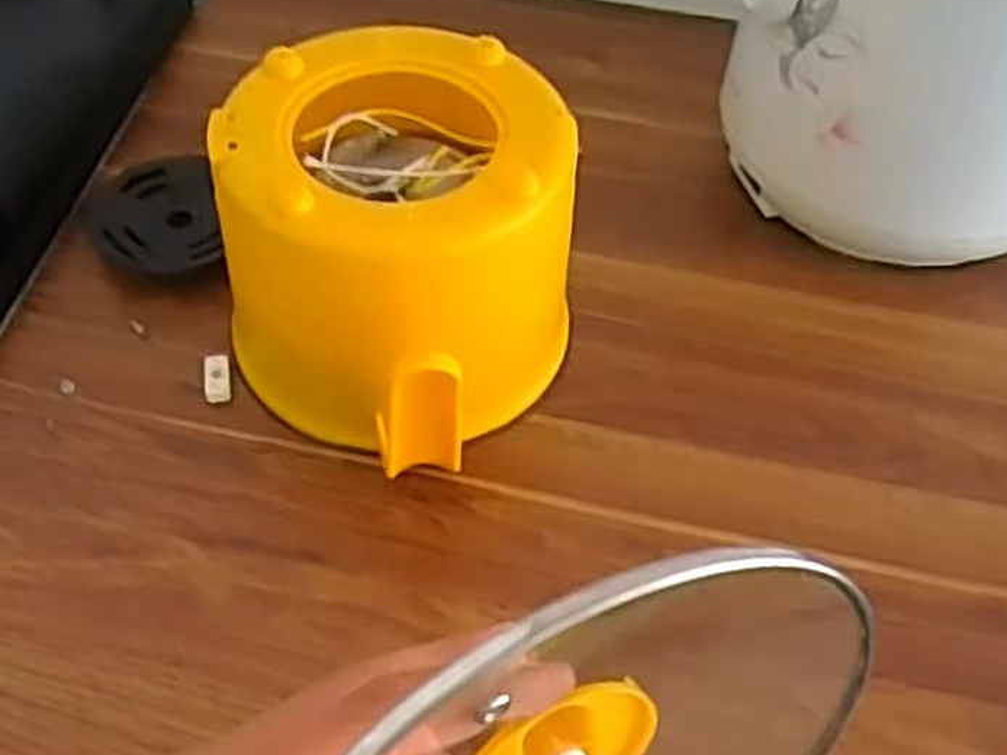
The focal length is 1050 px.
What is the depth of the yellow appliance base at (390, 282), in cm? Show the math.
Edges: (390, 24), (393, 479)
True size ≈ 21.0 cm
Size in the image = √((393 - 390)² + (479 - 24)²) = 455 px
Distance from the camera = focal length × true size / size in the image = 1050 × 21.0 / 455 = 48.5 cm
